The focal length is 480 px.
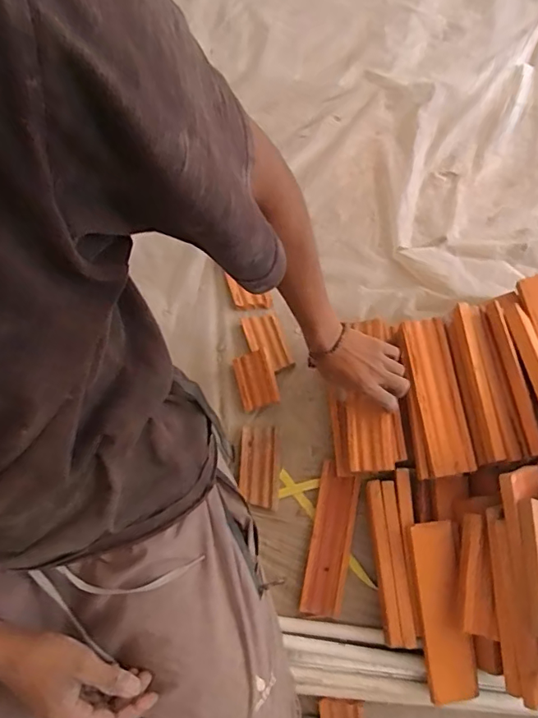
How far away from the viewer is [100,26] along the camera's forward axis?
166 millimetres

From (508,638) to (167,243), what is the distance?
2.606ft

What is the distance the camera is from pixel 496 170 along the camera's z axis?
3.051 feet

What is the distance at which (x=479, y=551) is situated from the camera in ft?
1.888

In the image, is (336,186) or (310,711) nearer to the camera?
(310,711)

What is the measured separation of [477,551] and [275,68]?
0.968 m

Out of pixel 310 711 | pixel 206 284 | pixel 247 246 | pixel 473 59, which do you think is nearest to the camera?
pixel 247 246

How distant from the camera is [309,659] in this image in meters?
0.633

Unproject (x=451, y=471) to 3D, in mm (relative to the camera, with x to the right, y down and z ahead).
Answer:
(254, 159, 631)

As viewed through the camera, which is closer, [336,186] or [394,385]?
[394,385]

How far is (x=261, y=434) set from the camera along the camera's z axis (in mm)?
763

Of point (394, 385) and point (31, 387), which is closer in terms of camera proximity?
point (31, 387)

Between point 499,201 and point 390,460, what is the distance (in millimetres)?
565

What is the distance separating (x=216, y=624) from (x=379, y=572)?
299 mm

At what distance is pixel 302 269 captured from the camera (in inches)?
19.93

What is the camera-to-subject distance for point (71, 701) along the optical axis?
16.05 inches

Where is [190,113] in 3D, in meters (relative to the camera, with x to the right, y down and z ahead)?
(-0.031, -0.100, 0.219)

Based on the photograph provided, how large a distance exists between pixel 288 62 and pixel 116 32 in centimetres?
99.6

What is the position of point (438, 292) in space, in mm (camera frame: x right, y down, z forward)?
(295, -109, 825)

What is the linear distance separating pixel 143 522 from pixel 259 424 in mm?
338

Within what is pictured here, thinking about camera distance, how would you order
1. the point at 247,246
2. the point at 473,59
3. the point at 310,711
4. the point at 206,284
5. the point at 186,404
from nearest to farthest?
the point at 247,246
the point at 186,404
the point at 310,711
the point at 206,284
the point at 473,59

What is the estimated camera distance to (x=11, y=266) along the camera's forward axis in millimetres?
206

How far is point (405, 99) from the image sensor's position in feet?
3.225
